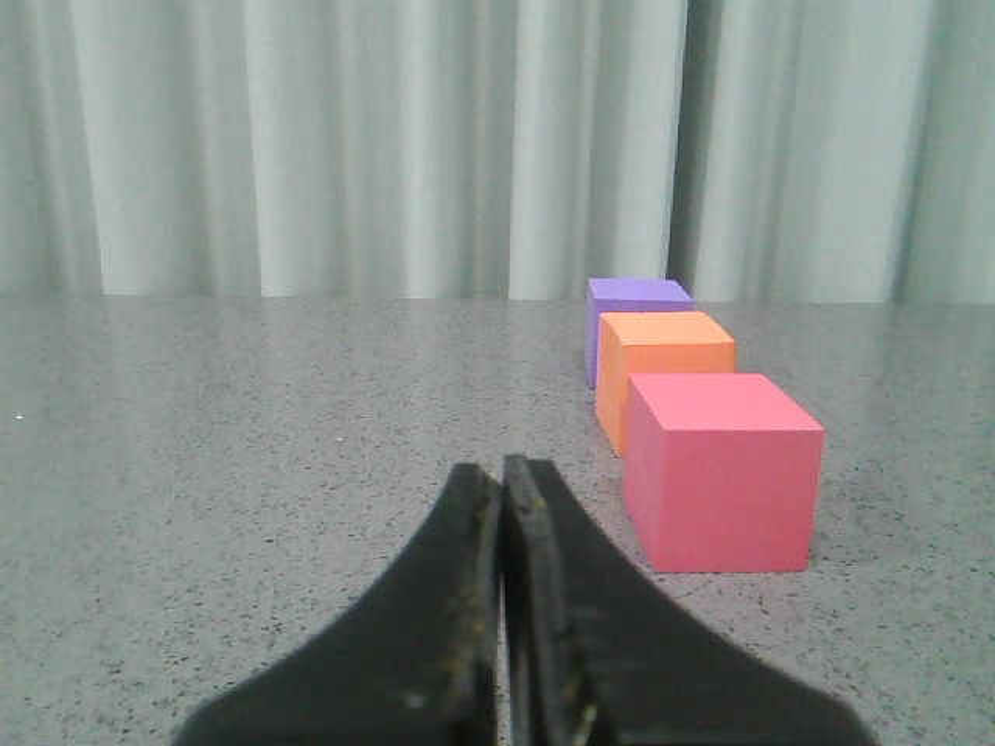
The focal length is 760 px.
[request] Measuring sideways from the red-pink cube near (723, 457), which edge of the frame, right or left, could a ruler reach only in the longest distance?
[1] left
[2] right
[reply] 1
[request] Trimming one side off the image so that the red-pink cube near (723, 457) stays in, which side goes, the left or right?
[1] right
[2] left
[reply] 2
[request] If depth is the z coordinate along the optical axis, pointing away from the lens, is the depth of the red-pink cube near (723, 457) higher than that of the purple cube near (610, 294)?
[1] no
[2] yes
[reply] 1
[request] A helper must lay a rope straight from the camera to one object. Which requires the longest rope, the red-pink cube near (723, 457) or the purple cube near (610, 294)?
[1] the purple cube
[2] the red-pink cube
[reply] 1
